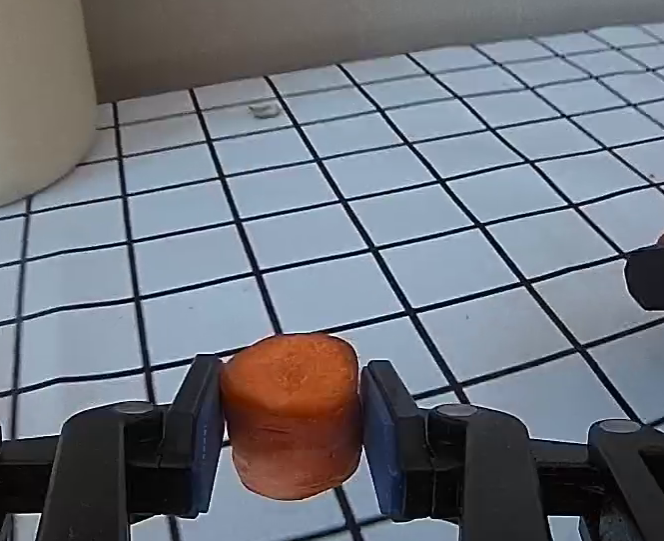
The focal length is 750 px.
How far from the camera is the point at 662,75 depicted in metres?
0.44

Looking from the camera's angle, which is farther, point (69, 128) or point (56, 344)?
point (69, 128)

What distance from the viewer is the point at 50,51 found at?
1.064ft

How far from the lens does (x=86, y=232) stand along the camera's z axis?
32.0 centimetres

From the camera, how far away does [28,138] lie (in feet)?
1.08

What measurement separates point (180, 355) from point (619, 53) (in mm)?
373

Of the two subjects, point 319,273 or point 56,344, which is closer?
point 56,344

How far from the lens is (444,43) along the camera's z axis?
0.51 meters

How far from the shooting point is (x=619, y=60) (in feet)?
1.51

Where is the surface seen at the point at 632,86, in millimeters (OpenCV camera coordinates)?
(187, -110, 427)

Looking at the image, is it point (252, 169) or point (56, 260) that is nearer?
point (56, 260)

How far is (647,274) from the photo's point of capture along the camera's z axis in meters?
0.21

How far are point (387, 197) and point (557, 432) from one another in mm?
148

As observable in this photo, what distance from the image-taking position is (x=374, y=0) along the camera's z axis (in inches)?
18.61

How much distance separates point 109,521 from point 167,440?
0.03 meters

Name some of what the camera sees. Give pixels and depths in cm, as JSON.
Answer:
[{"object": "upright orange carrot chunk", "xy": [291, 427], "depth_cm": 13.5}]

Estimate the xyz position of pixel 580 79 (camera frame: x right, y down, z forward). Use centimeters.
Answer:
(15.6, -11.6, 43.8)

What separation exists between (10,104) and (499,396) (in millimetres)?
245
